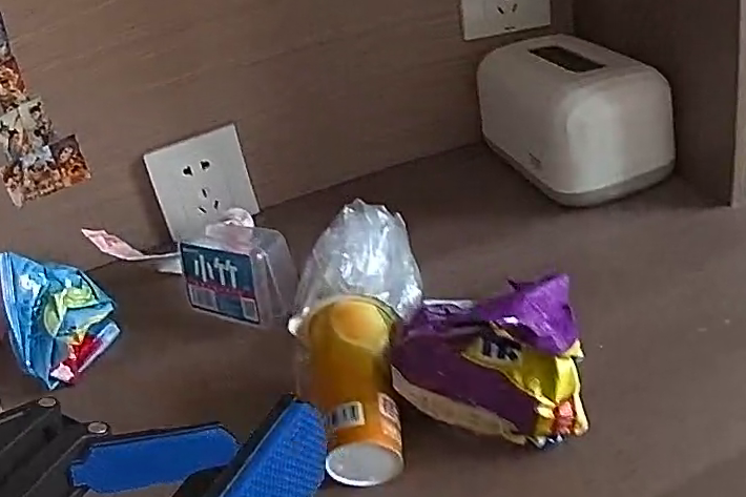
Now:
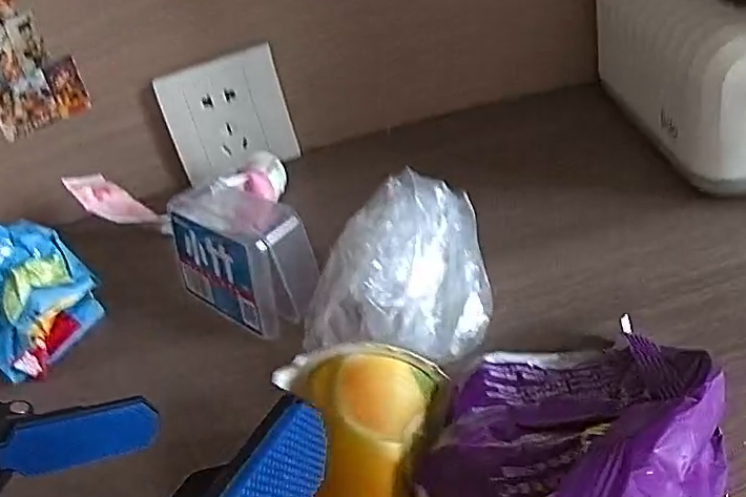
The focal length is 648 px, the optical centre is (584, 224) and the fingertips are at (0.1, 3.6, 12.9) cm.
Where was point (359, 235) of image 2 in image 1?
[328, 244]
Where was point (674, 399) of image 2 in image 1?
[540, 286]
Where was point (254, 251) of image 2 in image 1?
[254, 259]
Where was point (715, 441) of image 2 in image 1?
[566, 309]
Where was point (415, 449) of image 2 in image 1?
[385, 352]
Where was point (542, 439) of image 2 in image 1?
[466, 330]
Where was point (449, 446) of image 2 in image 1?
[408, 339]
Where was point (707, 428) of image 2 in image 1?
[560, 301]
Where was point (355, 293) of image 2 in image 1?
[328, 281]
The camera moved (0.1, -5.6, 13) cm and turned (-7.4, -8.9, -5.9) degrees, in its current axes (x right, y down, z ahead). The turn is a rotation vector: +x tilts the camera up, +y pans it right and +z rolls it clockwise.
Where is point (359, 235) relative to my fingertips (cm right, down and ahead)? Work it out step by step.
Same point in image 1: (328, 244)
Lens distortion: small
Without the rotation = (328, 244) rotated by (7.4, 8.9, 5.9) degrees = (441, 141)
Parallax in y = 141 - 235 = -94 px
Pixels from centre = 141 - 224 = -83 px
Depth = (focal length * move down - pixels from centre * move ahead) / parallax = (648 * (-5.6) - (-83) * 13) / (-94) = (-3628.8 - (-1079)) / (-94) = -2549.8 / (-94) = 27.1 cm
Right of the camera: about -9.8 cm
Down from the camera: about 0.5 cm
Offset = (right, down, depth) - fingertips = (-9.8, 0.5, 27.1) - (0.1, 3.6, 12.9) = (-9.9, -3.1, 14.2) cm
Between the fingers? no
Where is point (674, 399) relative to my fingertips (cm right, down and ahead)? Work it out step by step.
Same point in image 1: (540, 286)
Lens distortion: small
Without the rotation = (540, 286) rotated by (7.4, 8.9, 5.9) degrees = (639, 202)
Parallax in y = 202 - 399 = -197 px
Pixels from centre = 202 - 224 = -22 px
Depth = (focal length * move down - pixels from centre * move ahead) / parallax = (648 * (-5.6) - (-22) * 13) / (-197) = (-3628.8 - (-286)) / (-197) = -3342.8 / (-197) = 17.0 cm
Right of the camera: about 2.4 cm
Down from the camera: about 4.8 cm
Offset = (right, down, depth) - fingertips = (2.4, 4.8, 17.0) - (0.1, 3.6, 12.9) = (2.3, 1.2, 4.1) cm
Between the fingers? no
